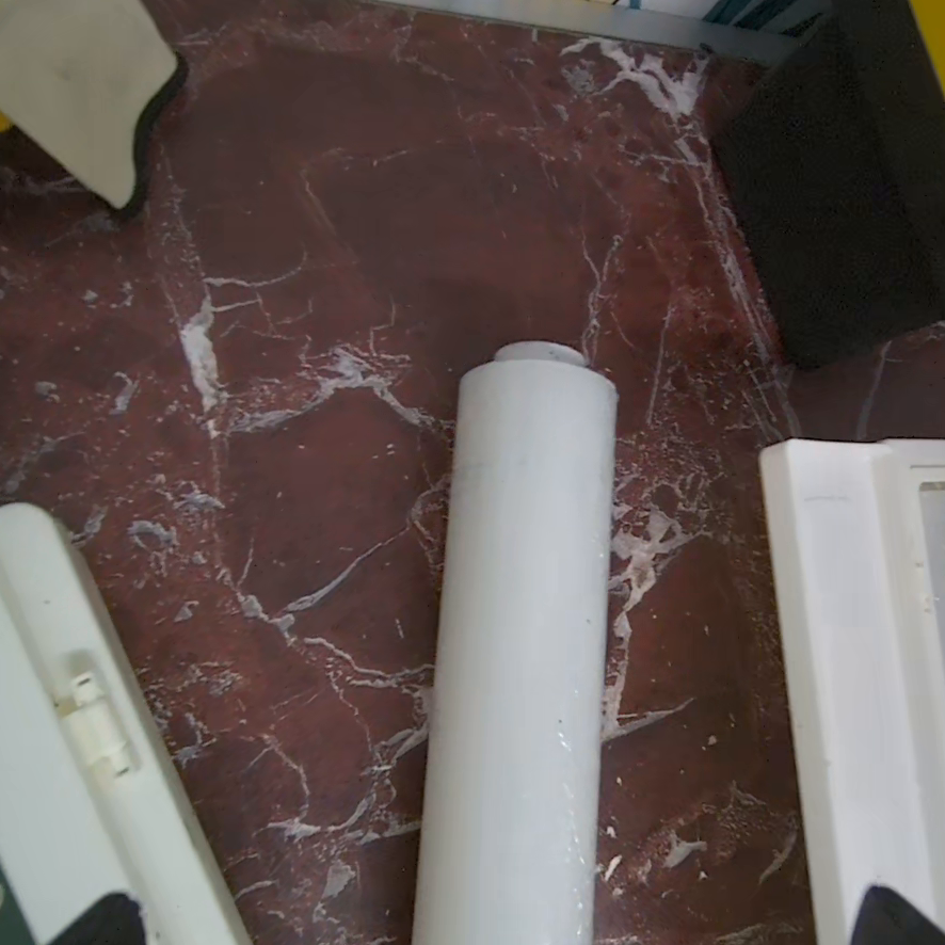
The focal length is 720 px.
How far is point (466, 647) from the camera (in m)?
0.267
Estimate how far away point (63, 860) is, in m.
0.176
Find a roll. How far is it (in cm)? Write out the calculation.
Pixel: (508, 833)
Edges: (429, 746), (599, 758)
Size in pixels = √((599 - 429)² + (758 - 746)²) = 170 px
True size ≈ 6.3 cm
Depth = focal length · true size / size in pixels = 720 · 6.3 / 170 = 26.7 cm
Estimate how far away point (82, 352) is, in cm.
27.4
